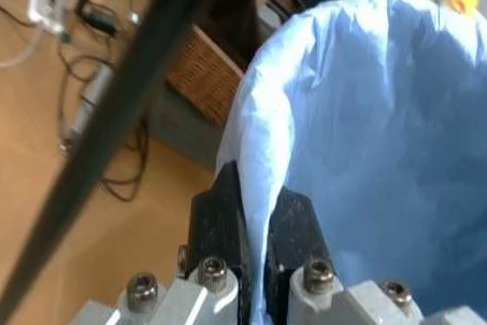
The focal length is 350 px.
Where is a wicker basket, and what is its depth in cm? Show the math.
Position in the image: (203, 74)
Edge pixels: (187, 98), (226, 56)
Span in the image = √((226 − 187)² + (98 − 56)²) = 57 px
True span ≈ 17.2 cm
Distance = focal length × true span ÷ span in the image = 350 × 17.2 ÷ 57 = 105.6 cm
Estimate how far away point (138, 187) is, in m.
1.035
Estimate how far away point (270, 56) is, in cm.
12.8
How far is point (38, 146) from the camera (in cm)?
89.2
